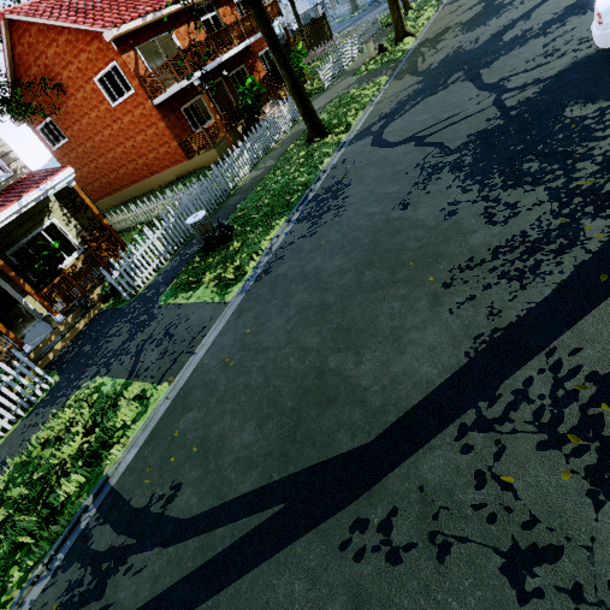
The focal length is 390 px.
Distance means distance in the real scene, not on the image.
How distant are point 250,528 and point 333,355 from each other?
250 cm

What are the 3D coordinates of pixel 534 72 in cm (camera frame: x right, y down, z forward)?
(572, -581, 1025)

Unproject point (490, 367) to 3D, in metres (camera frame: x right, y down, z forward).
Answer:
(2.05, 0.71, 4.43)

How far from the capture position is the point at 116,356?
28.1ft

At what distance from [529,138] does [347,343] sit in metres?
5.72

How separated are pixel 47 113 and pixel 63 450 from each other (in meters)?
22.5

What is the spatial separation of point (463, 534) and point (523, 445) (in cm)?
100

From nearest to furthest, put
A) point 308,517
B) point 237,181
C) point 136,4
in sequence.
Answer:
1. point 308,517
2. point 237,181
3. point 136,4

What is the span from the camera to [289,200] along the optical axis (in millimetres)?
11403

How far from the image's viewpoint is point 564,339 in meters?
4.32

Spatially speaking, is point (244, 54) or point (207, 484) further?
point (244, 54)

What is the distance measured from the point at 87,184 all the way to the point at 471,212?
25.0 meters

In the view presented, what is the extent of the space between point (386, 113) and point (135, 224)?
1126 centimetres

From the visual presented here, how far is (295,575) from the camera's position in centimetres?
360

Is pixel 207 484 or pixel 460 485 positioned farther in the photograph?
pixel 207 484

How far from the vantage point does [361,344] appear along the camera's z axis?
5571mm

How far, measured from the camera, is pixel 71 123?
68.9ft

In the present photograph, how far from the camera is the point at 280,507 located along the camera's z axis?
4.19 m

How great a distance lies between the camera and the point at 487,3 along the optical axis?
19.2 meters

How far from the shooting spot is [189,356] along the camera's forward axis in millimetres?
7407

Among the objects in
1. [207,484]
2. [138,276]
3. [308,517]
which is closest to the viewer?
[308,517]

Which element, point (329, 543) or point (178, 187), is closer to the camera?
point (329, 543)

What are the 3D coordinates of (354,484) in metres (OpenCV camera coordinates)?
(0.51, 1.89, 4.05)
